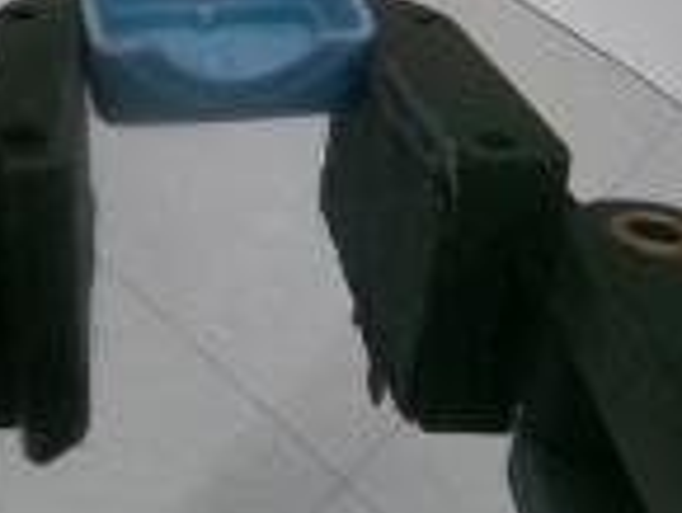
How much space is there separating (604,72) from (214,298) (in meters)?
0.092

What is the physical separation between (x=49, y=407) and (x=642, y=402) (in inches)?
1.77

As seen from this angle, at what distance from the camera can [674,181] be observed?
0.651 ft

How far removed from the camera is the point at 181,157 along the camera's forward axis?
187mm

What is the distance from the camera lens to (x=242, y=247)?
0.179 meters

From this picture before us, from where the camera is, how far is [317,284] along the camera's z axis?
17.7 cm

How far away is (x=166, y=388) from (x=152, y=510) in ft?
0.065

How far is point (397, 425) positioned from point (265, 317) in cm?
2.7

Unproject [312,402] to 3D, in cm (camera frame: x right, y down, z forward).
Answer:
(-0.5, 2.3, 16.7)

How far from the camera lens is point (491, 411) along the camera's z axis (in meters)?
0.096

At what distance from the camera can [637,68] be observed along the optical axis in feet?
0.693

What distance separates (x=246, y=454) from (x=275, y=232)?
1.59 inches

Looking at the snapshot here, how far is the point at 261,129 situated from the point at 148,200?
26mm

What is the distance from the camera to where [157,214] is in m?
0.180

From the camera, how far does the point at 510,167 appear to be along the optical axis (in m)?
0.085

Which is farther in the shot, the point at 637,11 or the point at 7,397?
the point at 637,11

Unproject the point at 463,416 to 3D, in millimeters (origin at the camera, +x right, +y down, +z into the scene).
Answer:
(10, 14, 96)

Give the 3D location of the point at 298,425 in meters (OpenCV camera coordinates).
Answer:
(-0.007, 0.026, 0.164)

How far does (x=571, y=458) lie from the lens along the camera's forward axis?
8.7 centimetres
